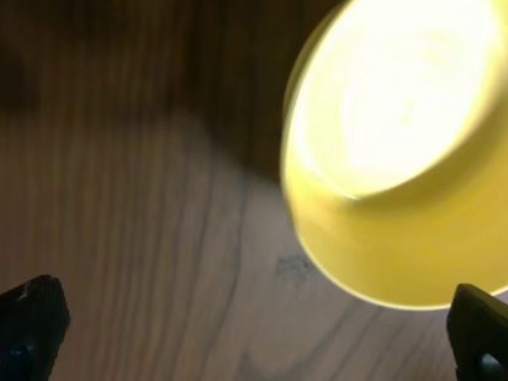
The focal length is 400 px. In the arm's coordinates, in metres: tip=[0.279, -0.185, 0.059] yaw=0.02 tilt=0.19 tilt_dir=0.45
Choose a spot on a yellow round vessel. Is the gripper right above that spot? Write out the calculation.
Yellow round vessel: at (467, 117)
Going straight down, the gripper lands at: (221, 195)
Gap right in the image ≈ 0.100 m
Gap up in the image ≈ 0.029 m
Image right, in the arm's axes = (cos(yaw), sin(yaw)) = (cos(0.02), sin(0.02)) = (1.000, 0.020)
Image up, in the arm's axes = (-sin(yaw), cos(yaw)) = (-0.020, 1.000)
Move = gap right × image right + gap up × image up = 0.100 × (1.000, 0.020) + 0.029 × (-0.020, 1.000) = (0.099, 0.031) m
Goal = tip + move = (0.279, -0.185) + (0.099, 0.031) = (0.378, -0.154) m
Length of the move = √(0.099² + 0.031²) = 0.104 m
Lined up (within 0.02 m)? 0.104 ≥ 0.02, so no
